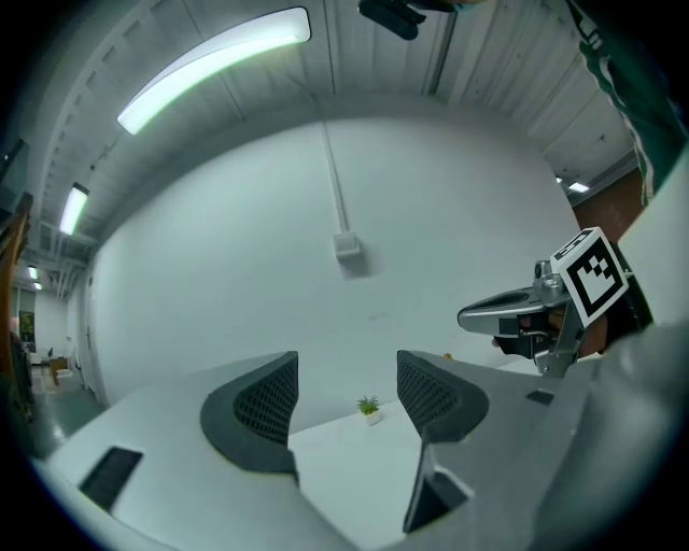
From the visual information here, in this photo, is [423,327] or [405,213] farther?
[405,213]

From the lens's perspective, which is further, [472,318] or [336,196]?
[336,196]

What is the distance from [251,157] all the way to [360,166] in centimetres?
63.4

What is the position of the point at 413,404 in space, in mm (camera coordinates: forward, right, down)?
(69, 36, 71)

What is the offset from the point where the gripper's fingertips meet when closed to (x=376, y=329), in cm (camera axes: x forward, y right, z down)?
(43.1, 9.7, 14.6)

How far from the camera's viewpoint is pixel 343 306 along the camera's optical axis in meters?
0.56

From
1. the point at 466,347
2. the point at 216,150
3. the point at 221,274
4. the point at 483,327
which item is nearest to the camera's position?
the point at 483,327

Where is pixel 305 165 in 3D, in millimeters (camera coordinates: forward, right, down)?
(695, -199, -525)

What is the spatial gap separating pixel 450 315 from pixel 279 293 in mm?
648

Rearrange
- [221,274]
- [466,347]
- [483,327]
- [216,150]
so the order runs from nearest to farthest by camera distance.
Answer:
[483,327], [466,347], [221,274], [216,150]

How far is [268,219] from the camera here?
645 mm

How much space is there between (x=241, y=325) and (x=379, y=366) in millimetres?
544

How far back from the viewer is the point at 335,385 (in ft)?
1.66

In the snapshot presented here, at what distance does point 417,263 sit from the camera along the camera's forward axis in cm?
58.0

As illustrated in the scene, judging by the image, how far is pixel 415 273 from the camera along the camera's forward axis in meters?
0.57

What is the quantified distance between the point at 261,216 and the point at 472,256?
0.92 metres

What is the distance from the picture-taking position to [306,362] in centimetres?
52.6

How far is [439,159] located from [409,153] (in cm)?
16.6

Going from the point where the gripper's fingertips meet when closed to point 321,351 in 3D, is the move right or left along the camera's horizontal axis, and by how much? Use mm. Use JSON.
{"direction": "left", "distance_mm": 94}

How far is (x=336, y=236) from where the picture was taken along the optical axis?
0.56 meters

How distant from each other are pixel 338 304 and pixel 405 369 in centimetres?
48.8

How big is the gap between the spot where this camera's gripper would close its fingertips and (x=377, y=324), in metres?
0.46

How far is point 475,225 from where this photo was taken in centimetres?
60.1

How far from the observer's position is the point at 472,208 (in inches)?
24.28

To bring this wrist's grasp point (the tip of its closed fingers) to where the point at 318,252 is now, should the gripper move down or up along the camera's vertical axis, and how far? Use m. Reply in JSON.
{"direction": "up", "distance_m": 0.130}

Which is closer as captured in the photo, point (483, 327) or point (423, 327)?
point (483, 327)

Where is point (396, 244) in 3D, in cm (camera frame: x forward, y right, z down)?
(59.7, 19.3, -10.6)
